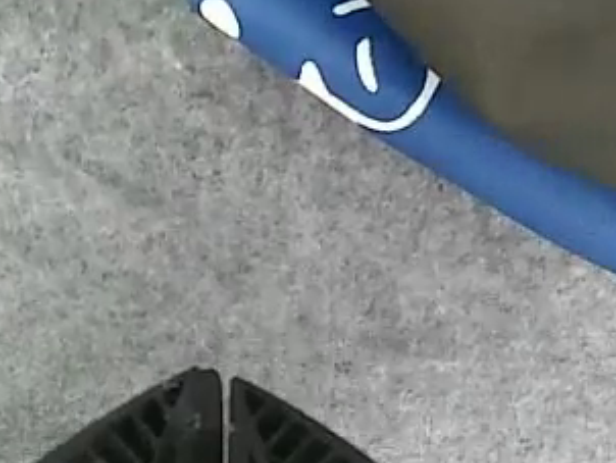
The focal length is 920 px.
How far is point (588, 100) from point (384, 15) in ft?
0.13

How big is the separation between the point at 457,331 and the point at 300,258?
0.159 feet

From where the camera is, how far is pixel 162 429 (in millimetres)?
120

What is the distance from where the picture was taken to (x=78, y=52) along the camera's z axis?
0.719ft

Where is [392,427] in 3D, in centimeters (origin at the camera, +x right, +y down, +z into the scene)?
(2.4, 5.5, 25.7)

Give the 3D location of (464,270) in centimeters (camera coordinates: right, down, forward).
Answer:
(4.2, 1.0, 24.6)

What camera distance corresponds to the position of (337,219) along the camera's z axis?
23.8 cm

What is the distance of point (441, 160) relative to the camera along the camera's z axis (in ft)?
0.61

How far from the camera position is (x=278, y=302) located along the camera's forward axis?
0.24m

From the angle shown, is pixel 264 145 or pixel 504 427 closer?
pixel 264 145

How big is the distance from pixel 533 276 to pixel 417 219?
0.04 meters

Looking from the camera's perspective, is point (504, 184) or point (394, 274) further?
point (394, 274)

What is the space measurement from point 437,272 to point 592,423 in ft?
0.22

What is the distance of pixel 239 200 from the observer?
234 millimetres

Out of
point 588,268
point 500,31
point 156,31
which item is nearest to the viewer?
point 500,31

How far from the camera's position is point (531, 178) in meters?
0.18

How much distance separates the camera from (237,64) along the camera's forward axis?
224mm

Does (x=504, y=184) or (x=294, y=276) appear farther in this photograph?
(x=294, y=276)

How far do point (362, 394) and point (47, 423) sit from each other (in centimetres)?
8.5

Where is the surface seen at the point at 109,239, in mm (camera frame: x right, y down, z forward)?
(-51, 2, 233)

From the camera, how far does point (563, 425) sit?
26.3 centimetres

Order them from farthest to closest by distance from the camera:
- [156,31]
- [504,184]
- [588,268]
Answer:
[588,268] > [156,31] > [504,184]

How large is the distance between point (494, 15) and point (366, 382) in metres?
0.12
